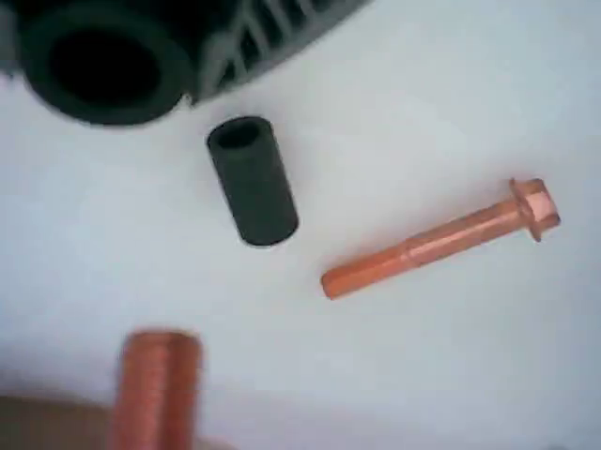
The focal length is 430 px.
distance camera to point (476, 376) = 0.20 m.
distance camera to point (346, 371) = 0.21 m.
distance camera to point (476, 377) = 0.20 m.
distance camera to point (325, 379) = 0.21 m.
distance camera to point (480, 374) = 0.20 m.
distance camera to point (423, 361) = 0.20 m.
